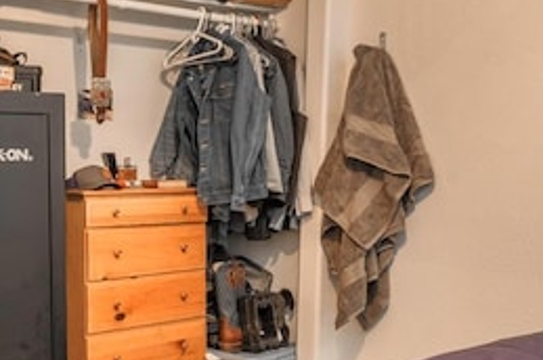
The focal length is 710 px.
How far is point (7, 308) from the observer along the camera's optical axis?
234cm

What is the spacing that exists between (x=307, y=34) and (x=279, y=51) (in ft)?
0.45

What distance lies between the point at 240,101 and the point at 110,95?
0.55m

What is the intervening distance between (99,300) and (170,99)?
100 cm

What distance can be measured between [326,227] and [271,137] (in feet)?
1.42

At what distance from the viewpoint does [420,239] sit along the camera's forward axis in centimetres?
291

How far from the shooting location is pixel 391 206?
2.86 meters

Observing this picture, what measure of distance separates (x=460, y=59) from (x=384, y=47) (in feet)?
1.07

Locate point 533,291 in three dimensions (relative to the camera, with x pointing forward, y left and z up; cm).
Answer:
(261, -85, -37)

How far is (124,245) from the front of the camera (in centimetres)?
280

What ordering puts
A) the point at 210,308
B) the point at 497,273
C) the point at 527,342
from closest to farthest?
the point at 527,342 < the point at 497,273 < the point at 210,308

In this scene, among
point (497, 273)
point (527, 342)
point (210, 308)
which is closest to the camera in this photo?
point (527, 342)

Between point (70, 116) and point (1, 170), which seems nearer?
point (1, 170)

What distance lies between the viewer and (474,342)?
2777 mm

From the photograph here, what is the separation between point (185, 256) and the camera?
119 inches

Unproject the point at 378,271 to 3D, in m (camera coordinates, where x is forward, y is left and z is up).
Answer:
(2.95, -0.40, -0.36)

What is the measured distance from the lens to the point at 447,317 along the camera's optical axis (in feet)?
9.29

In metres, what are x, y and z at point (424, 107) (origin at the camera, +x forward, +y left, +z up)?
(2.88, -0.56, 0.28)

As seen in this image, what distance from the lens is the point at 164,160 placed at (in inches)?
125

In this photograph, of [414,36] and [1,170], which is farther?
[414,36]

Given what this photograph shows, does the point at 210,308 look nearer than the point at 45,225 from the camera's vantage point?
No

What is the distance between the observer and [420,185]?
286 cm

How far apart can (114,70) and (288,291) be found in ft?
4.23
